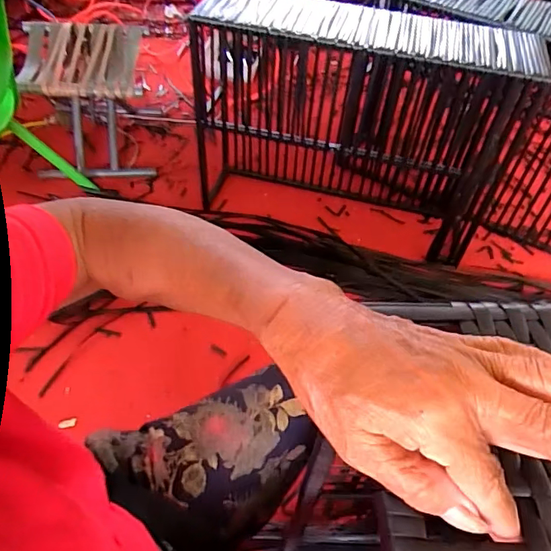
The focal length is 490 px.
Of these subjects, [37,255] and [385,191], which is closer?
[37,255]

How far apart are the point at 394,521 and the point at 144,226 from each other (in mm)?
210

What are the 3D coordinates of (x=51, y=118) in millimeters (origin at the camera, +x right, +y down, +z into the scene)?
(-689, -482, 1511)

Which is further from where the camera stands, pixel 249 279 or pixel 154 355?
pixel 154 355

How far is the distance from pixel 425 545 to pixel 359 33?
1.03 meters

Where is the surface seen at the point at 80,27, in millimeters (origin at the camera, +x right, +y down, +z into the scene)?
(-509, -648, 1283)

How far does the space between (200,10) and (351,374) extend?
956 millimetres

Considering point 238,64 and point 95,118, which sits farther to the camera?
point 238,64

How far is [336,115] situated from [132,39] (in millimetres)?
677

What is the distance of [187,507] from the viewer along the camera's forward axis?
470mm

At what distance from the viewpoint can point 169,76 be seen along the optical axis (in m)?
1.79

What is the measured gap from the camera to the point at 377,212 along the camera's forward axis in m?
1.36

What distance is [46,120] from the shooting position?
151.1 centimetres

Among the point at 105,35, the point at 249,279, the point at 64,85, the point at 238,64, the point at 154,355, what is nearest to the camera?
the point at 249,279

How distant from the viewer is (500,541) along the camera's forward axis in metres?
0.19

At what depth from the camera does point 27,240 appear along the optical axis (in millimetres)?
295

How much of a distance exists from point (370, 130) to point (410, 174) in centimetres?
30.0

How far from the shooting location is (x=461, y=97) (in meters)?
1.28

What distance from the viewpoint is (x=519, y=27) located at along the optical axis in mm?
985

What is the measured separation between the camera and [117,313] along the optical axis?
1.09 metres

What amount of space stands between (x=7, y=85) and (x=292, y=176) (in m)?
0.73

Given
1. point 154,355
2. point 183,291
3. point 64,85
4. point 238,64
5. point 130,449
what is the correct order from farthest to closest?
point 238,64 → point 64,85 → point 154,355 → point 130,449 → point 183,291

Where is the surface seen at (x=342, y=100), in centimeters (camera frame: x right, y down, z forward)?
(22.2, -58.0, 161.6)
